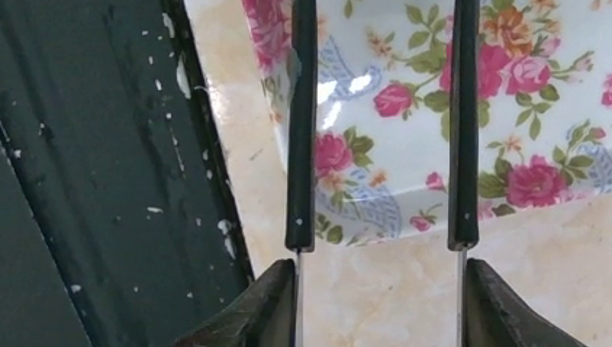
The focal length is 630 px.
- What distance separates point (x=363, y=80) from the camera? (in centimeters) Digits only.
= 21.9
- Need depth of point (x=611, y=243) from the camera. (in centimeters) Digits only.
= 26.1
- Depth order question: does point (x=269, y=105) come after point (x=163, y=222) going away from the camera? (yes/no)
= no
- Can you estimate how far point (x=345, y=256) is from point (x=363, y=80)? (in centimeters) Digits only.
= 7.5
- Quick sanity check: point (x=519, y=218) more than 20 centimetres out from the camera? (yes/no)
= yes
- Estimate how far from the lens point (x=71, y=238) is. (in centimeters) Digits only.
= 23.7
